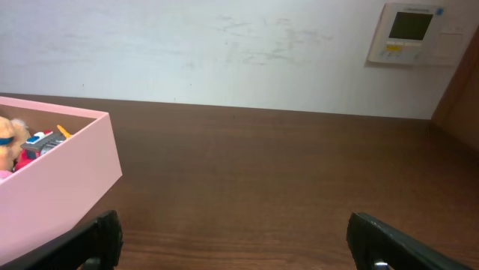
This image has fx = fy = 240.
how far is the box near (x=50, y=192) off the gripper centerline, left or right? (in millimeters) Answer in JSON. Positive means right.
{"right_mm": -188}
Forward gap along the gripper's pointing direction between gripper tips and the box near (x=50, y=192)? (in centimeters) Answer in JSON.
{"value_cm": 12.1}
